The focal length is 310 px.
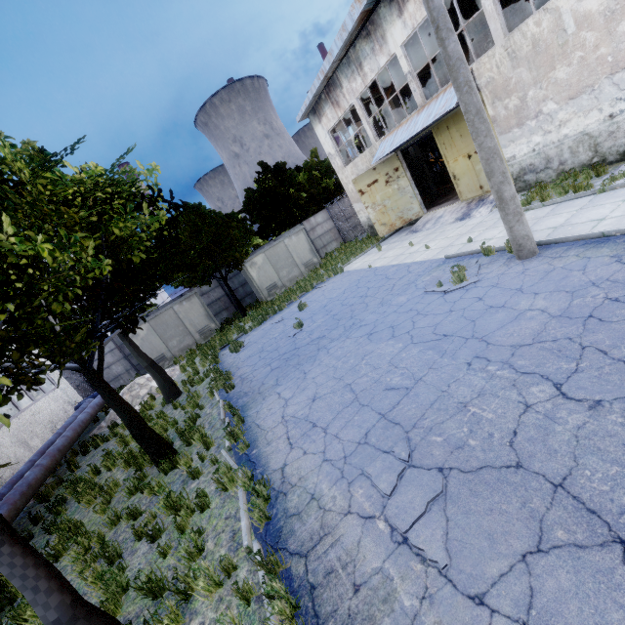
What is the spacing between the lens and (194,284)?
20.0 metres

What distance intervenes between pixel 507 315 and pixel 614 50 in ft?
31.3

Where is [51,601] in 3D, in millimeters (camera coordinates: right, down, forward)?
(-2839, 3136, 3396)

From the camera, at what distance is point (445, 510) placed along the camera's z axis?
3.49 m

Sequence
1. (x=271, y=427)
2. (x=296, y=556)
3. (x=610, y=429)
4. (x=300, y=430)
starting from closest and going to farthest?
(x=610, y=429) < (x=296, y=556) < (x=300, y=430) < (x=271, y=427)

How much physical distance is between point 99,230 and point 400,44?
15.3 m

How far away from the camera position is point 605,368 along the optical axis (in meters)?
3.99

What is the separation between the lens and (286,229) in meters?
29.9

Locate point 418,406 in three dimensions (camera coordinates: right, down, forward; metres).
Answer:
(1.75, 1.56, 5.17)

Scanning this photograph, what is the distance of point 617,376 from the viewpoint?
381 cm

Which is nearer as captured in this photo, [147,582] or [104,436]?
[147,582]

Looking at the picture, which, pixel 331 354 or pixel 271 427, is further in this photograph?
pixel 331 354

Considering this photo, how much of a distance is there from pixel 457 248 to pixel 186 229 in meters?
16.3

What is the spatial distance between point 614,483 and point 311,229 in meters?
26.6

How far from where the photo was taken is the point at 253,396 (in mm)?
9117

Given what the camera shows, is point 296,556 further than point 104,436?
No

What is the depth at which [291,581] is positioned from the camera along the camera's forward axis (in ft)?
12.1

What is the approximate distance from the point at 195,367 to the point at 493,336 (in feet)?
42.3

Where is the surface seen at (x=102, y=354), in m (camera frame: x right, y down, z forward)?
(-5.34, 1.05, 7.93)

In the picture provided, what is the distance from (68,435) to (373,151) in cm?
2092

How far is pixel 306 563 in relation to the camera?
3.79 m

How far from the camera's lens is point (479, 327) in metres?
6.24

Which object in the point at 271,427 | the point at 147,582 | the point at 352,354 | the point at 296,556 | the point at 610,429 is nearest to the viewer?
the point at 610,429
